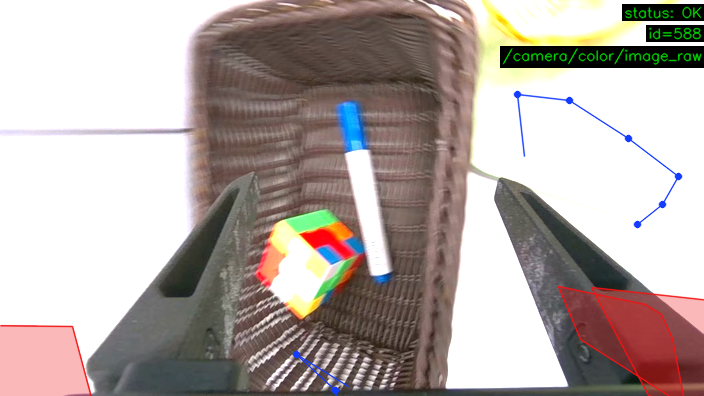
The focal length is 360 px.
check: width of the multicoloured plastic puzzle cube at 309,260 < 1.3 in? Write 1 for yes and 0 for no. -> 0
